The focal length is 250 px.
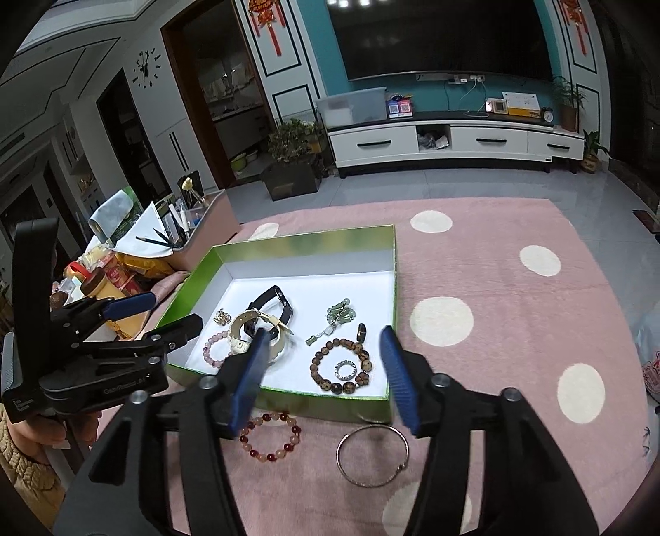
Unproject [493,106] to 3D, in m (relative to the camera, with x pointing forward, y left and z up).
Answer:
(1.279, -1.233, 1.183)

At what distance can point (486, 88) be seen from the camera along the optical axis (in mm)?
1249

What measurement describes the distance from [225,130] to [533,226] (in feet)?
10.718

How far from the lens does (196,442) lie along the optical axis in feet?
0.158

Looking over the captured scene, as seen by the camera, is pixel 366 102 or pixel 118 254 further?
pixel 366 102

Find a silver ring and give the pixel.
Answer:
[345, 369]

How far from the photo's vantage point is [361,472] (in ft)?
0.522

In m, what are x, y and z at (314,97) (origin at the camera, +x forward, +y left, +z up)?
(1.673, 0.091, 1.338)

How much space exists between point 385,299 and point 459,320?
93 millimetres

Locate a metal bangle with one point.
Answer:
[373, 456]

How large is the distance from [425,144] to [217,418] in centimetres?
184.5

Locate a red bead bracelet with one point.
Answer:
[270,437]

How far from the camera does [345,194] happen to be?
63.07 inches

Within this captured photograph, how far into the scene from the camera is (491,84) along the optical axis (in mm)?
1206

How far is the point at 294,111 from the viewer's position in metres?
1.783

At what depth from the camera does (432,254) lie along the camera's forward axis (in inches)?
13.30

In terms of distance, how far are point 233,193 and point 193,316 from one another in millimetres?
2460

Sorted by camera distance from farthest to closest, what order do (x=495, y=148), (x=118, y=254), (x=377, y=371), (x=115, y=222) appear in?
(x=495, y=148) → (x=115, y=222) → (x=118, y=254) → (x=377, y=371)

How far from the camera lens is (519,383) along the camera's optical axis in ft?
0.558

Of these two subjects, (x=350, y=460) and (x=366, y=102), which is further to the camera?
(x=366, y=102)
